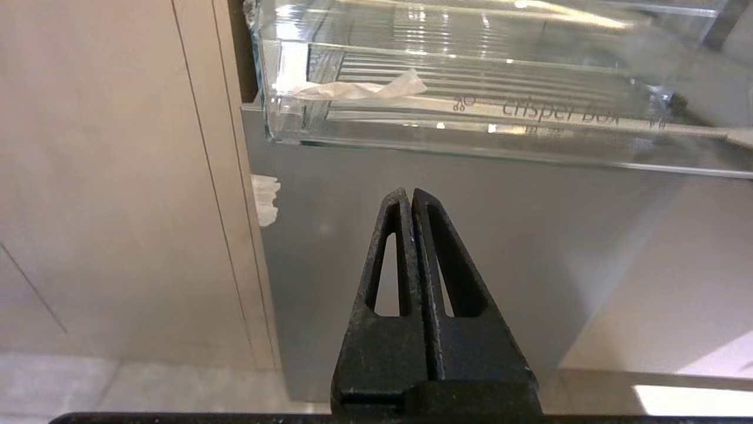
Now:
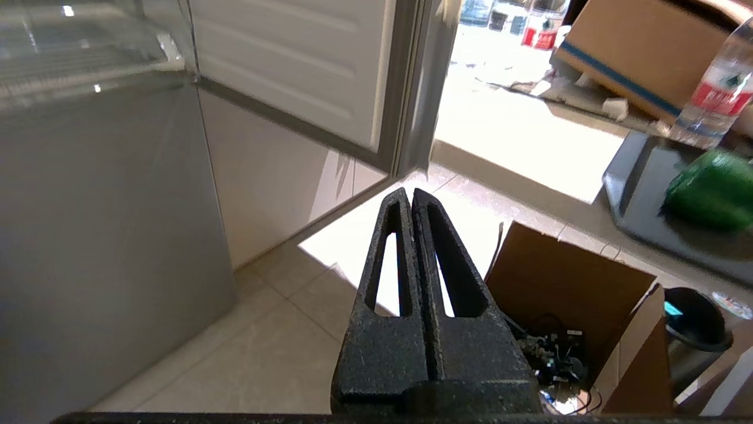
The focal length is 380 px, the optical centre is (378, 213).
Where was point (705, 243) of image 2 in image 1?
out of view
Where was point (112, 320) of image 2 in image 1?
[239, 295]
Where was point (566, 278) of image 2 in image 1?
out of view
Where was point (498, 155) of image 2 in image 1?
out of view
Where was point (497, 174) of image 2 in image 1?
out of view
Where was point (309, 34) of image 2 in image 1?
out of view
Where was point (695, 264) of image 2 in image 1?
out of view
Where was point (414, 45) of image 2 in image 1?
out of view
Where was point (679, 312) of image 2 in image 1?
out of view
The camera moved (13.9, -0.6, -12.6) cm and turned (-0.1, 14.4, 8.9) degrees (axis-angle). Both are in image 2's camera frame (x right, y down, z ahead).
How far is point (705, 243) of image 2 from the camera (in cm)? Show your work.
Same point in image 1: out of view, so can't triangulate
Depth ≈ 37.6 cm
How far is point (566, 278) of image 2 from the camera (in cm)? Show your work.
Same point in image 1: out of view, so can't triangulate
Depth ≈ 108.5 cm
